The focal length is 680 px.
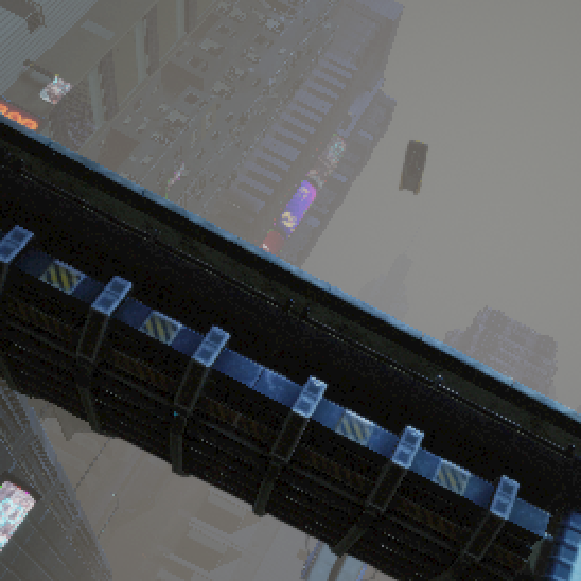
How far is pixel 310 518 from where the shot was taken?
353 inches

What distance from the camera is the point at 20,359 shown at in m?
9.30

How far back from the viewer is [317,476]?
8222 millimetres

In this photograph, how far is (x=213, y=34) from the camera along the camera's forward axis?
79.8 metres

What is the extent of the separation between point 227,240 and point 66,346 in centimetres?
241

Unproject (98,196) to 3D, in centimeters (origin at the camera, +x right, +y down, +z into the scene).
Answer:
(-240, -107, 933)

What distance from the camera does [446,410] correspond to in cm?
815

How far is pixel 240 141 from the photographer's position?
8289 cm

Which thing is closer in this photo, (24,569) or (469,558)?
(469,558)

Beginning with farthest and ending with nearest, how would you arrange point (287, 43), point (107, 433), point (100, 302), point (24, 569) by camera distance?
point (287, 43)
point (24, 569)
point (107, 433)
point (100, 302)

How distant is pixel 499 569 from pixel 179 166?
63.9 m

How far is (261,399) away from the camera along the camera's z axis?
8.32m

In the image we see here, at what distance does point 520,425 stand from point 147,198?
5.48m

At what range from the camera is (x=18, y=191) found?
904 cm

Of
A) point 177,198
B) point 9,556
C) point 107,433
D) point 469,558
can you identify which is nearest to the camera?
point 469,558

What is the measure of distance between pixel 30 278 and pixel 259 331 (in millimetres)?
2845

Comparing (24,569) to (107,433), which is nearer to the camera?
(107,433)

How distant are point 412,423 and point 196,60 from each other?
243ft

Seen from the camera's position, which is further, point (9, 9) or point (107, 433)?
point (9, 9)

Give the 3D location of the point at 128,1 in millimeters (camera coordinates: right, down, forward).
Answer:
(-11324, -19829, 55779)

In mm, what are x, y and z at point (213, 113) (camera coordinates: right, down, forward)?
(-7254, -16405, 73378)

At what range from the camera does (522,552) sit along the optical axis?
774cm

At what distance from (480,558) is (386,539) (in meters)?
1.30
